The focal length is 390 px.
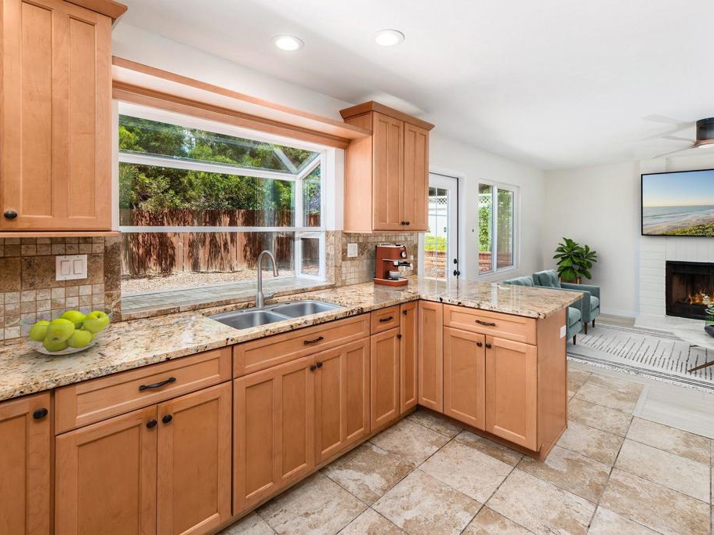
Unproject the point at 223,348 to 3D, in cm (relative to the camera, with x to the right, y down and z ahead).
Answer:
(-57, 35, 168)

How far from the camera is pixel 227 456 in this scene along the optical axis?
171 cm

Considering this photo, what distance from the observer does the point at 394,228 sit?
308 centimetres

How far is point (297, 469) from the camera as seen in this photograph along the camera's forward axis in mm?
2001

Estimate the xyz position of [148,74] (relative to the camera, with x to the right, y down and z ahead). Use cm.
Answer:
(-97, -90, 182)

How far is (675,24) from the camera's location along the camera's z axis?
205cm

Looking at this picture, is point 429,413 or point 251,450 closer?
point 251,450

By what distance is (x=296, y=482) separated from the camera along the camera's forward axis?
6.78 feet

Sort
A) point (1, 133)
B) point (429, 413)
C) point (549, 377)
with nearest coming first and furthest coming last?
point (1, 133), point (549, 377), point (429, 413)

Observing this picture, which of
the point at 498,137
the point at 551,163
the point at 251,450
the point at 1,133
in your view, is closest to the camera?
the point at 1,133

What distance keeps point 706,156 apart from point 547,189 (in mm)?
2032

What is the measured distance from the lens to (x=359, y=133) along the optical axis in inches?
112

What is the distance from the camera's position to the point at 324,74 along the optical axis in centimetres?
260

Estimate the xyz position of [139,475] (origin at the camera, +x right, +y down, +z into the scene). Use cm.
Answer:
(-82, 78, 147)

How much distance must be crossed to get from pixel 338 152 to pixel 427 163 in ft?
2.63

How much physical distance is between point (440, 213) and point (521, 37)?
2.43 meters

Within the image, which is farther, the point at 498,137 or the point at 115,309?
the point at 498,137

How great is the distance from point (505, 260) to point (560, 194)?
1758 mm

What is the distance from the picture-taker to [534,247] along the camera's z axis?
647 centimetres

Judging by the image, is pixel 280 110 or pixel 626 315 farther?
pixel 626 315

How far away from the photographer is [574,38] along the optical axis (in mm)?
2197

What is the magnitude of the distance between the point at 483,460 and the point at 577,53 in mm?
2501

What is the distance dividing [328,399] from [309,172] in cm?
176
